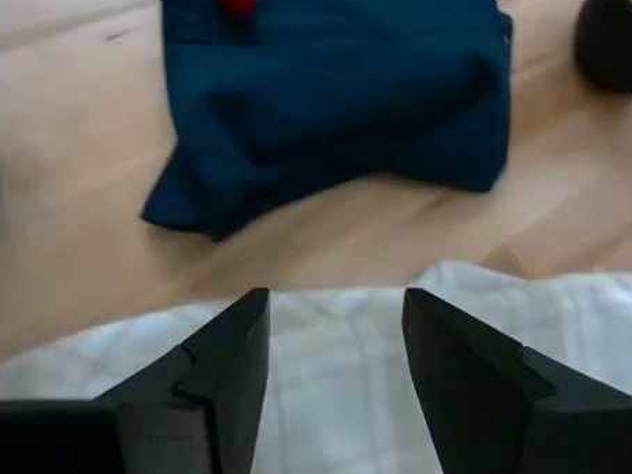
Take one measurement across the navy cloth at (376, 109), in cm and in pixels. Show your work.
Actual size: about 18.7 cm
Endpoints: (170, 109), (508, 109)
Apparent size = 508 - 170 = 338 px
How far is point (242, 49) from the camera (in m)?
0.254
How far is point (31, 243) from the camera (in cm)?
20.6
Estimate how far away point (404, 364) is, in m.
0.197
